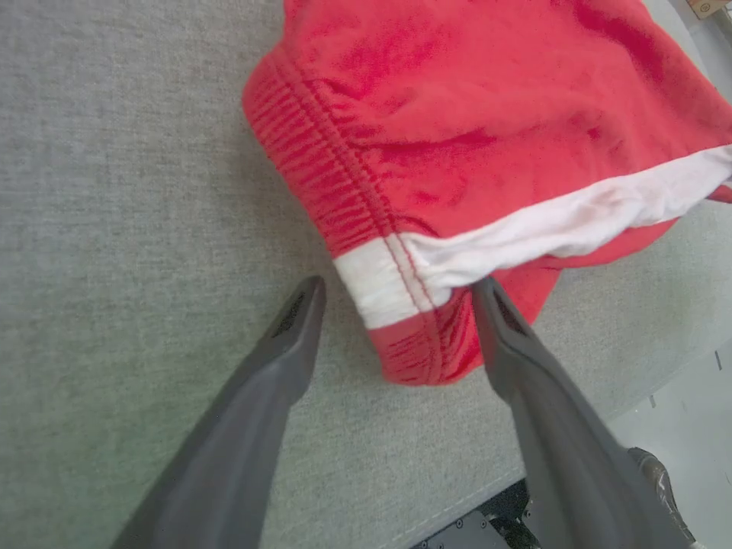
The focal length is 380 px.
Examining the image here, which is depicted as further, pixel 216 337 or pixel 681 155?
pixel 681 155

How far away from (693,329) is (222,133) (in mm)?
347

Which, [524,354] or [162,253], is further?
[162,253]

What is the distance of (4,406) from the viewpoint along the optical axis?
0.293 ft

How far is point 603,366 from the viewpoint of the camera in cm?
20.7

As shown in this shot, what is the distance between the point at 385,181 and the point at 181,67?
7.6 centimetres

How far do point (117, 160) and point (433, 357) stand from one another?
10.4cm

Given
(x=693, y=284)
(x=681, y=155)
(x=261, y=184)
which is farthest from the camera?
(x=693, y=284)

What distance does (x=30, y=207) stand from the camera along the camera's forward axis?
94 millimetres

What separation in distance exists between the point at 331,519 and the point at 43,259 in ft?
0.371

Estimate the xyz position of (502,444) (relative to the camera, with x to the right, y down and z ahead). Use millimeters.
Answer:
(59, 75, 163)

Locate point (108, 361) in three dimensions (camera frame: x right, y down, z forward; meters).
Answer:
(-0.067, 0.023, 0.099)

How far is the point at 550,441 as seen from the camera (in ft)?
0.213

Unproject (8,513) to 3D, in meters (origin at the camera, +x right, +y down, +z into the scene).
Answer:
(-0.085, 0.057, 0.088)

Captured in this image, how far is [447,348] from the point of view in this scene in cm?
10.9

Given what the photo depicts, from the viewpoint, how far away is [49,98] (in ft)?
0.320

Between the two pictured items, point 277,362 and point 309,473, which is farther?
point 309,473

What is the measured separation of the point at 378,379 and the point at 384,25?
0.118 metres

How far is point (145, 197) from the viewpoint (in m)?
0.106

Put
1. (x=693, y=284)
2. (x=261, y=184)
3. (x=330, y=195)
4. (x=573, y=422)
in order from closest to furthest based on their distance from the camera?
(x=573, y=422) → (x=330, y=195) → (x=261, y=184) → (x=693, y=284)

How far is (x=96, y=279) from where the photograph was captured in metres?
0.099

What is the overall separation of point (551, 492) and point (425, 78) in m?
0.116

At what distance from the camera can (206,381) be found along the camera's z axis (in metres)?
0.110
